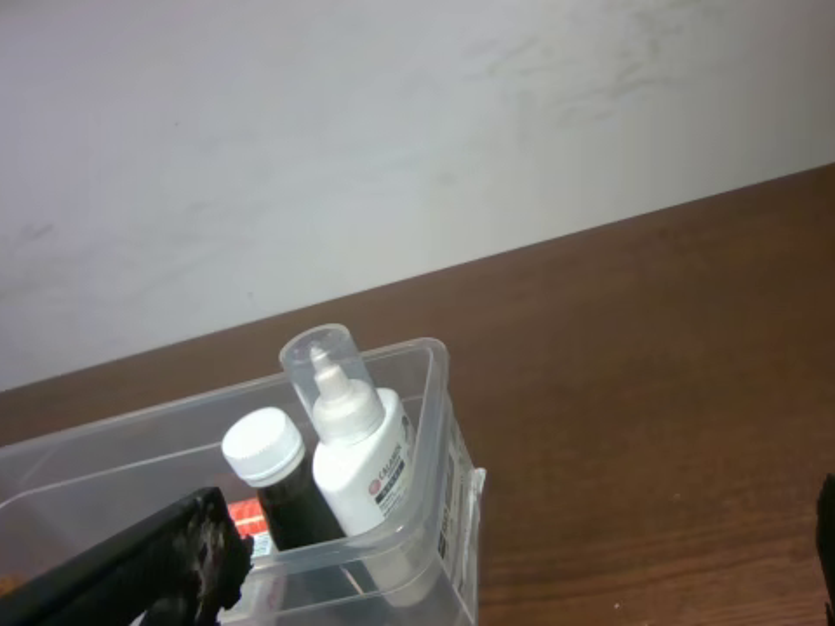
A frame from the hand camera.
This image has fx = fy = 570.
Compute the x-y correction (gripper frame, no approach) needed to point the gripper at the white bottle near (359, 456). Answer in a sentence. The gripper should go 60mm to the left and 83mm down.
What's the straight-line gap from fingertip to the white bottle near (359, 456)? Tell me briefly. About 156mm.
